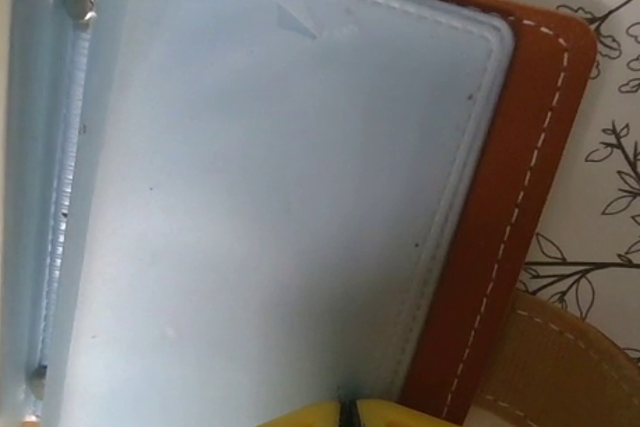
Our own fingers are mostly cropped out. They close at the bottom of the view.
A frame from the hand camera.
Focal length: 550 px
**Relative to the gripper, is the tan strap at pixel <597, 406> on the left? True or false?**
False

